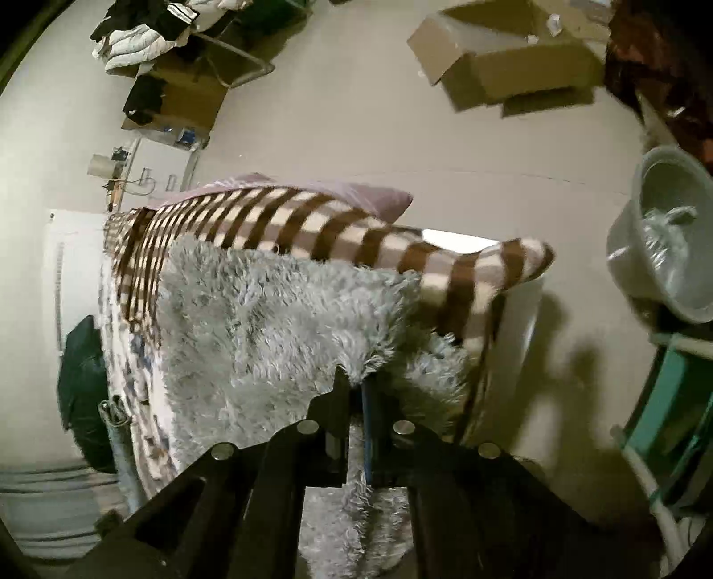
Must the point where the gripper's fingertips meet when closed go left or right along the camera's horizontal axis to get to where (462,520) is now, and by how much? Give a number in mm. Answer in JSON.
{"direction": "right", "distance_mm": 23}

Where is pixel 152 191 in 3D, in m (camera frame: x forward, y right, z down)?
(1.611, -1.562, -0.844)

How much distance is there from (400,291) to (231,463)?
8.9cm

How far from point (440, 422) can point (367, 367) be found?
0.043 metres

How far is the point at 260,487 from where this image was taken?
5.2cm

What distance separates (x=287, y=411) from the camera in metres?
0.132

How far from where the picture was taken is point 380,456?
69mm

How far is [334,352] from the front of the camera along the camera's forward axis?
121 mm

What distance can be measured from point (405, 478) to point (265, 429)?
100 millimetres

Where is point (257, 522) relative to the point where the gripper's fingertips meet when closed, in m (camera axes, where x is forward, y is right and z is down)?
(-0.087, -0.021, 0.011)

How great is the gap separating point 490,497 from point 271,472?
0.180 ft

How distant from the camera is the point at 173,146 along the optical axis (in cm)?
163.3

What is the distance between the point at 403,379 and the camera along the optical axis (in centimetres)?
11.4

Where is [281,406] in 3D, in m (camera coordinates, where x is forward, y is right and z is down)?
(0.134, -0.037, 0.056)

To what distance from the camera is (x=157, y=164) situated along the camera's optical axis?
5.175 feet

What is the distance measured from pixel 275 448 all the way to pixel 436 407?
74 mm

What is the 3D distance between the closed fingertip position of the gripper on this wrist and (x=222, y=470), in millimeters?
81

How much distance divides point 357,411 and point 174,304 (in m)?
0.151

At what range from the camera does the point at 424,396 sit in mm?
113

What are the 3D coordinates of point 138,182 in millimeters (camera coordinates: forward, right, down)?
(1501, -1647, -898)

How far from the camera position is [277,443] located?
69mm
